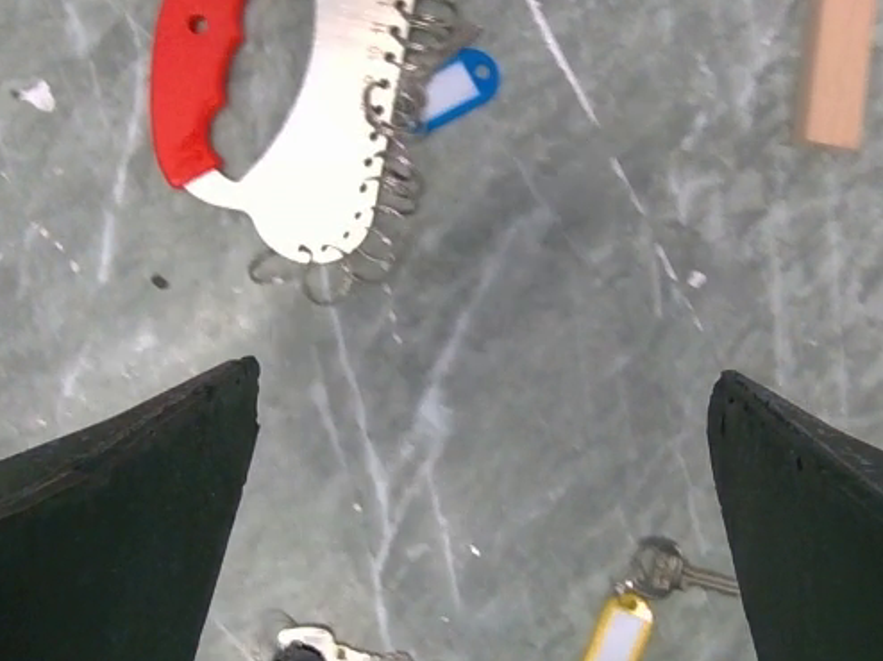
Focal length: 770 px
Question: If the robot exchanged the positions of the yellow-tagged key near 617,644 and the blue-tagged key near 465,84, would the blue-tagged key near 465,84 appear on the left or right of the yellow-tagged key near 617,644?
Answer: right

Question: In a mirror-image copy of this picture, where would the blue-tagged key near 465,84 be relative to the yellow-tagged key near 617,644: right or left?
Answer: right

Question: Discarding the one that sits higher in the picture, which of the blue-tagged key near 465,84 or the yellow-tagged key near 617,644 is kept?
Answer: the yellow-tagged key

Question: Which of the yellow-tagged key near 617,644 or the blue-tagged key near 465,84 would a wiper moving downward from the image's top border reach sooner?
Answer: the blue-tagged key

